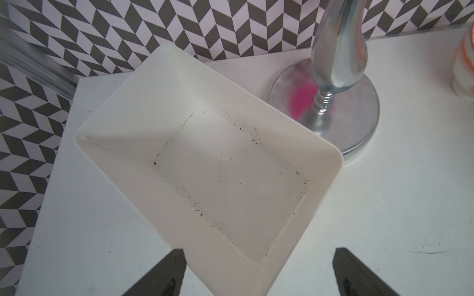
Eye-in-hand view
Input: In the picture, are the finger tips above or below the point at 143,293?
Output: In the picture, the finger tips are above the point at 143,293.
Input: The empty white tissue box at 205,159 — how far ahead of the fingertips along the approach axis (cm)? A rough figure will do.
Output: 16 cm.
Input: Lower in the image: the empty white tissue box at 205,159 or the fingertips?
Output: In the image, the fingertips appear lower than the empty white tissue box at 205,159.
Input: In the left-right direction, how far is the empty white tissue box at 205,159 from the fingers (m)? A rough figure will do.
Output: It comes to 0.07 m left.
